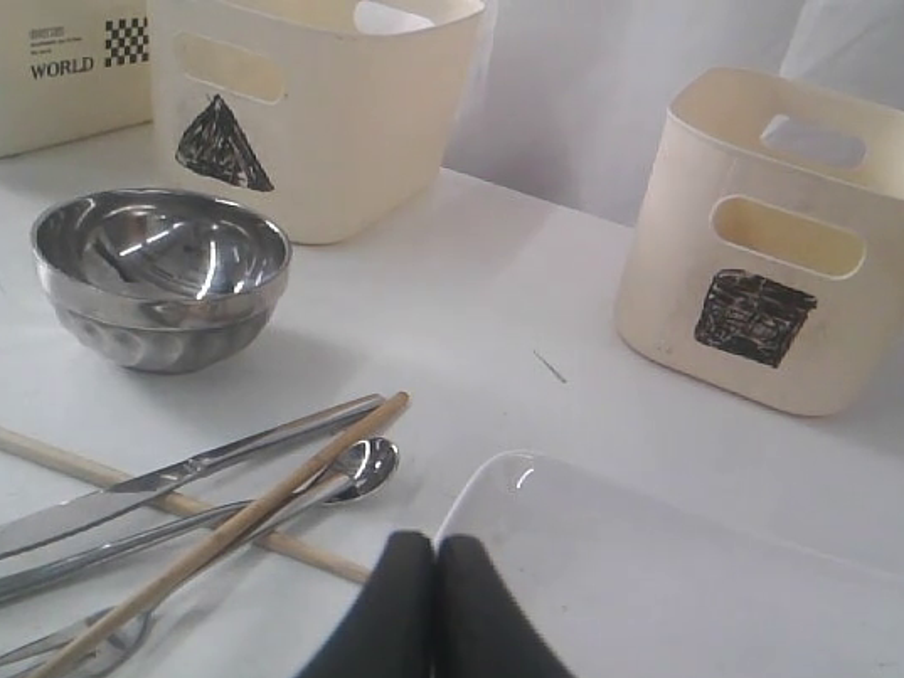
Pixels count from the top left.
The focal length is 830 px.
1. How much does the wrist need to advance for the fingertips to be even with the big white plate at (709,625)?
7.4 inches
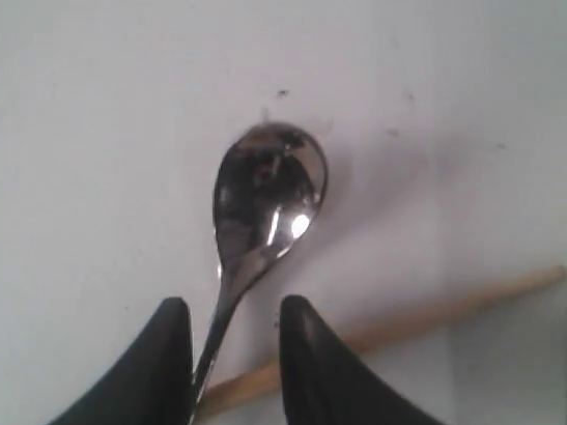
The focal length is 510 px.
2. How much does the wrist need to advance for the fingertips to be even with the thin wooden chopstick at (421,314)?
1.2 inches
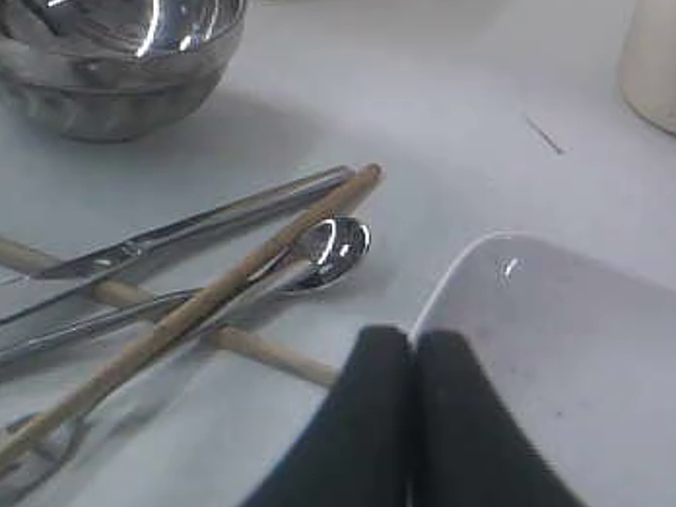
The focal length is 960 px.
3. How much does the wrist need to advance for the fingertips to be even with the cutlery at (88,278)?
8.4 inches
